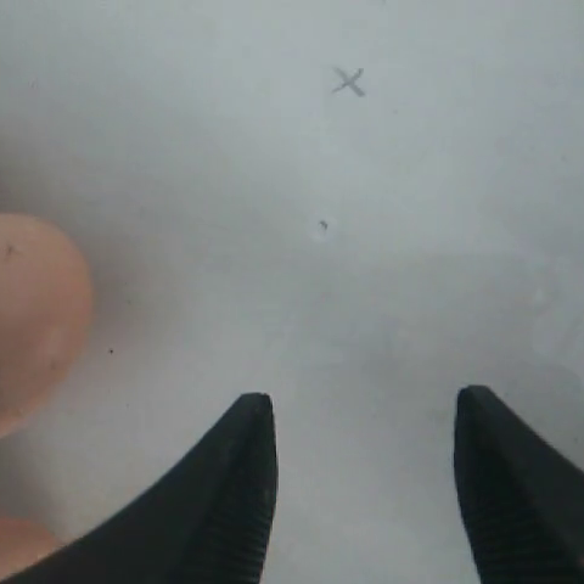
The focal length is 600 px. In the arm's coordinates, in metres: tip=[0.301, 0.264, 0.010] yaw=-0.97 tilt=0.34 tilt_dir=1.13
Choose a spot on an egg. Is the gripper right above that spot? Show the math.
Egg: at (18, 321)
Where the gripper would land: (379, 402)
Error right in the image ≈ -0.079 m
Error up in the image ≈ 0.019 m
Image right, in the arm's axes = (cos(yaw), sin(yaw)) = (cos(-0.97), sin(-0.97)) = (0.565, -0.825)
Image up, in the arm's axes = (-sin(yaw), cos(yaw)) = (0.825, 0.565)
Move = error right × image right + error up × image up = -0.079 × (0.565, -0.825) + 0.019 × (0.825, 0.565) = (-0.029, 0.076) m
New position = tip + move = (0.301, 0.264) + (-0.029, 0.076) = (0.272, 0.340) m
Length of the move = √((-0.029)² + 0.076²) = 0.081 m
Lined up (within 0.02 m)? 0.081 ≥ 0.02, so no
